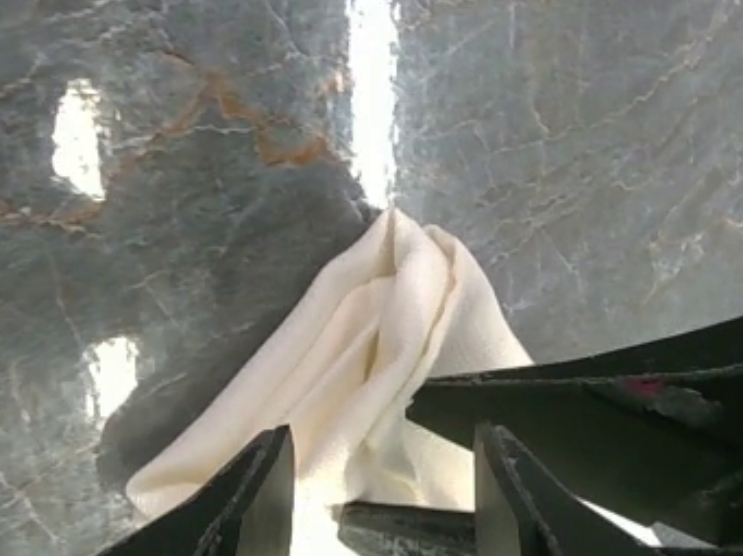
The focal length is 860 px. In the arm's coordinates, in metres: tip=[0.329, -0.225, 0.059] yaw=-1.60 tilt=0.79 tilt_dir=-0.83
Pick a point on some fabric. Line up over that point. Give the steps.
Fabric: at (402, 310)
Going straight down, the gripper lands at: (262, 369)
Offset right in the image ~ 0.030 m
Offset up in the image ~ 0.010 m
Image right, in the arm's axes = (cos(yaw), sin(yaw)) = (cos(-1.60), sin(-1.60)) = (-0.029, -1.000)
Image up, in the arm's axes = (-sin(yaw), cos(yaw)) = (1.000, -0.029)
Move = offset right * image right + offset up * image up = 0.030 * (-0.029, -1.000) + 0.010 * (1.000, -0.029) = (0.009, -0.030) m
Goal = tip + move = (0.329, -0.225) + (0.009, -0.030) = (0.338, -0.255) m
Distance to move = sqrt(0.009**2 + (-0.030)**2) = 0.031 m
Lined up before the move (within 0.02 m)? 0.031 >= 0.02, so no
